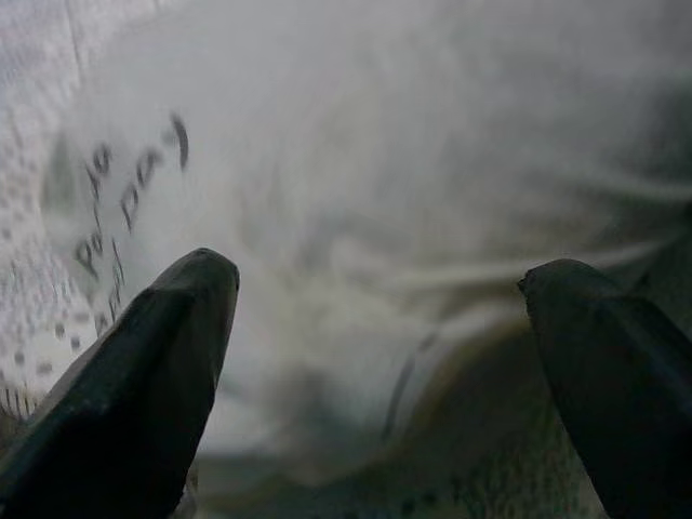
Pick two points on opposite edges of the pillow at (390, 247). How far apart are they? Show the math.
Physical size ≈ 34.2 cm
Edges: (56, 247), (663, 247)
Size in the image = 663 − 56 = 607 px
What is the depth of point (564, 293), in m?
0.086
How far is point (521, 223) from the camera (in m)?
0.153
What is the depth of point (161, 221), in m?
0.181
